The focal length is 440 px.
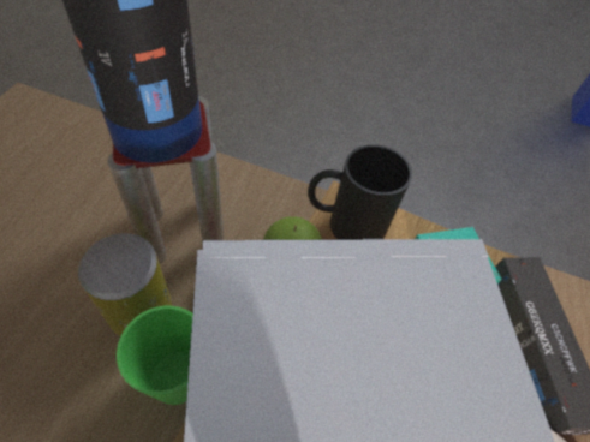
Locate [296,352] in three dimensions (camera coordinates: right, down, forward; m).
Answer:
(0.000, 0.080, 0.264)

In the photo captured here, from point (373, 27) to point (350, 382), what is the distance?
80.36 inches

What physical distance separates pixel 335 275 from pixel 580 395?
0.325m

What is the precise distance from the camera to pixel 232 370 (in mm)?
254

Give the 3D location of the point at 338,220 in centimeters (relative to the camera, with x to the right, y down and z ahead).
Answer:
(5.3, 0.0, 55.3)

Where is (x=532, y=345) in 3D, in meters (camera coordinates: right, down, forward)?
(0.254, 0.134, 0.484)

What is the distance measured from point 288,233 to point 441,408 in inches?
10.80

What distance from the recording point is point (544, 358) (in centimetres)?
46.8

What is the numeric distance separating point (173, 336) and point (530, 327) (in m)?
0.382

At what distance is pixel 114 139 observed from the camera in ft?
1.274

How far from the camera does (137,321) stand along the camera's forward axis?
1.297 feet

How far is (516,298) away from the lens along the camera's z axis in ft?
1.685

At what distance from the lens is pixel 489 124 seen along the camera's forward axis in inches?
66.64

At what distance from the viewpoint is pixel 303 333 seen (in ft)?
0.892

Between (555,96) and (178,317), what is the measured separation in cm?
190.6

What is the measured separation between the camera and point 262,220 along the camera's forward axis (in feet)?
1.918

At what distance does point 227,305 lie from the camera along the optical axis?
0.278 m

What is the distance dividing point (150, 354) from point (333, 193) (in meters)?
0.324
